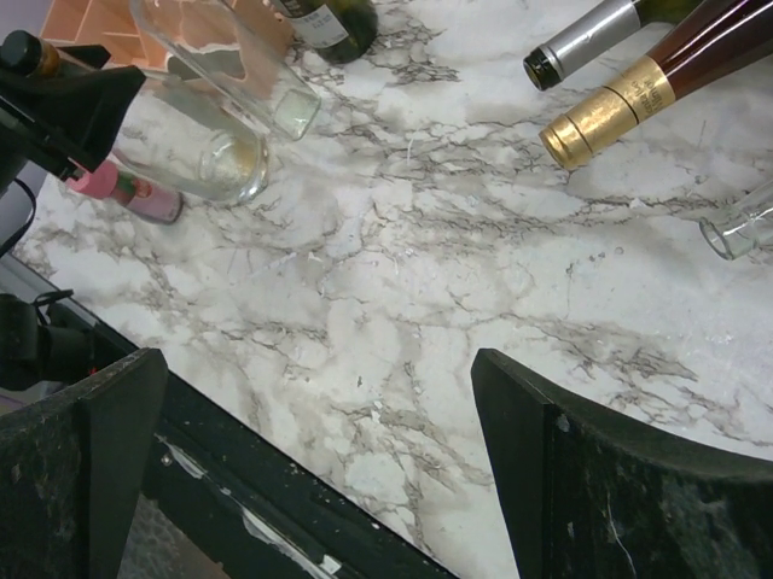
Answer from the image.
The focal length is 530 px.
1. Suppose the picture is mirrored left-to-right. Is the gold foil cap near <586, 129> then to the right or left of the dark green bottle near <323, 30>?
left
2. Would pulling the dark green bottle near <323, 30> toward the gold foil cap near <586, 129> mean dragging it to the right in the image?
yes
